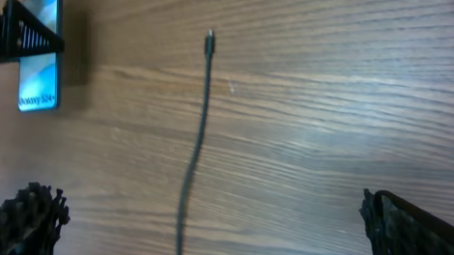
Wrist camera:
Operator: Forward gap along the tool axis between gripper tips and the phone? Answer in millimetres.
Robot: 302 millimeters
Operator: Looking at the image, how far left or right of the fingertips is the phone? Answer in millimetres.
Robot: Left 230 millimeters
